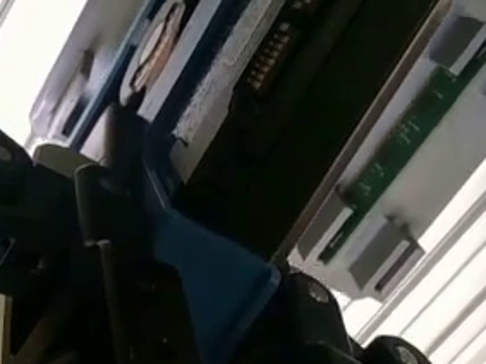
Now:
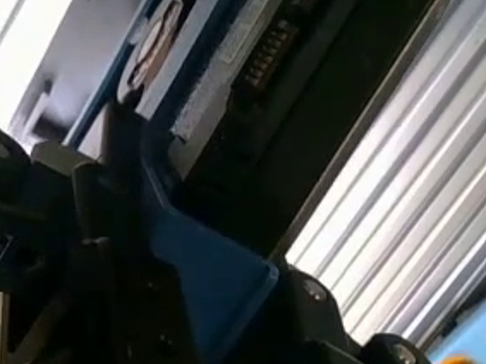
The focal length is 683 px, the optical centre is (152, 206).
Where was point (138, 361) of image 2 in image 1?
on the gripper
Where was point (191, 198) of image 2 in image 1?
moved
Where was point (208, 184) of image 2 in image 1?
moved
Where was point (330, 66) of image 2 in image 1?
moved
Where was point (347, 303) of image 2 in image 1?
[484, 360]
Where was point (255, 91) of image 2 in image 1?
moved
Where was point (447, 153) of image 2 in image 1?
out of view
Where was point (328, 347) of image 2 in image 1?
on the gripper
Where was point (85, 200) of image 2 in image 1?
on the gripper
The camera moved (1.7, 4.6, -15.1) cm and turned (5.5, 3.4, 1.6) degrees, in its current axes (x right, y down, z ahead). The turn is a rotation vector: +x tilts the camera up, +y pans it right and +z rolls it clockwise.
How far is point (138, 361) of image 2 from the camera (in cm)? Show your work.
Match in image 1: it moves with the camera, so can't triangulate
Depth by eye: about 8.1 cm
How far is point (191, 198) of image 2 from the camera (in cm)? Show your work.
Match in image 1: it moved, so can't triangulate
Depth by eye: about 12.8 cm
